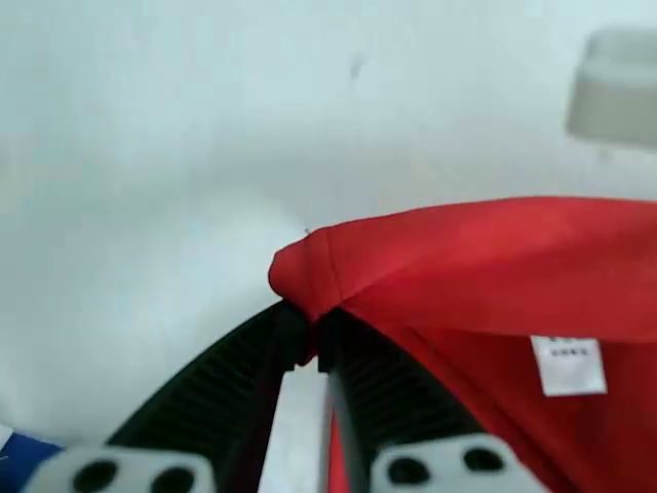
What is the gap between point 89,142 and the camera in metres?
0.262

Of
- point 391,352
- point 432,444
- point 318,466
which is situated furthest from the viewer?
point 318,466

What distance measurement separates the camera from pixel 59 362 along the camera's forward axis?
0.251 meters

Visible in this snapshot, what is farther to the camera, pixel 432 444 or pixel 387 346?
pixel 387 346

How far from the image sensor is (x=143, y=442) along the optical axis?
8.1cm

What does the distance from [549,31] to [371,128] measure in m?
0.113

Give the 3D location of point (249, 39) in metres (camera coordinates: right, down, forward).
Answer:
(-0.044, -0.117, 0.263)

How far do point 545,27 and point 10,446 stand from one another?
0.369 metres

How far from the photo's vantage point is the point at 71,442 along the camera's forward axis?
24.7cm

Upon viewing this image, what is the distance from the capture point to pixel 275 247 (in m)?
0.252

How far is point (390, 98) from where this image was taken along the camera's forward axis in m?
0.257

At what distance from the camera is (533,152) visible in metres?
0.251

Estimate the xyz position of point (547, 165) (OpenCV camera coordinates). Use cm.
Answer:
(11.8, -4.4, 25.0)

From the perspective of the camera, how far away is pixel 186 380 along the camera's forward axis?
97 millimetres

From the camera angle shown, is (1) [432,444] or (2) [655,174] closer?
(1) [432,444]

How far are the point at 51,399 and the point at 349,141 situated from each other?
0.698ft

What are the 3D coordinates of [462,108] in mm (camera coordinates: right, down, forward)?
(73, -76, 255)

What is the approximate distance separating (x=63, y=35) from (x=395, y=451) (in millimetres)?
297

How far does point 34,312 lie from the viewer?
0.254 metres

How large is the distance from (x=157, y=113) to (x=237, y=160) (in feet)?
0.176

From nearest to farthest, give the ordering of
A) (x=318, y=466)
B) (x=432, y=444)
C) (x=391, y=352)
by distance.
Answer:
(x=432, y=444) → (x=391, y=352) → (x=318, y=466)

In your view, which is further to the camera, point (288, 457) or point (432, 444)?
point (288, 457)

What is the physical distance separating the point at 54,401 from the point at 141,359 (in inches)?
2.02
